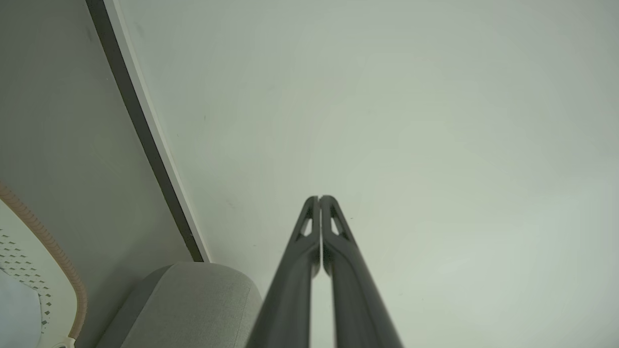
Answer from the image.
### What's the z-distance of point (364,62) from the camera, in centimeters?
55.4

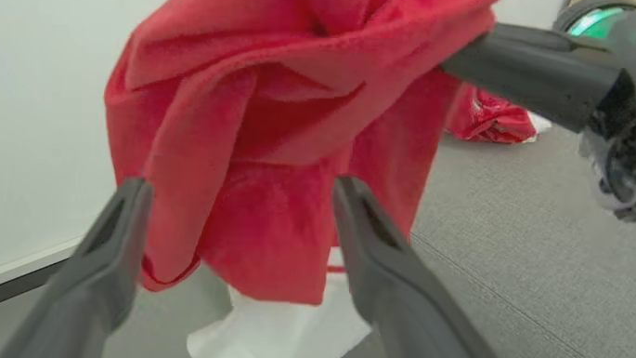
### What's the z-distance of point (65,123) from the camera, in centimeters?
60.7

